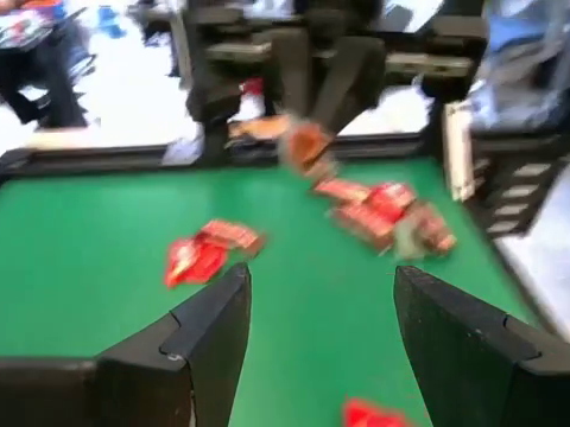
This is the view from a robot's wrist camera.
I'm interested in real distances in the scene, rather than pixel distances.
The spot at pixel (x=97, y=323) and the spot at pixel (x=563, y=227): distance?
Somewhere around 195.9 centimeters.
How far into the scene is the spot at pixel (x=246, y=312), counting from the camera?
9.7 centimeters or so.
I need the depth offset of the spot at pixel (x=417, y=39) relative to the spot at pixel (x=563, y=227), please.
I'd say -149.5 centimeters.
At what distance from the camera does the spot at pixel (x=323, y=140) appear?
I'd say 22.4 centimeters.
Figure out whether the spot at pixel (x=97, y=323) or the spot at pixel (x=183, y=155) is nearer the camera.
The spot at pixel (x=97, y=323) is in front.
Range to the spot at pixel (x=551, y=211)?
It's 181.1 centimeters away.
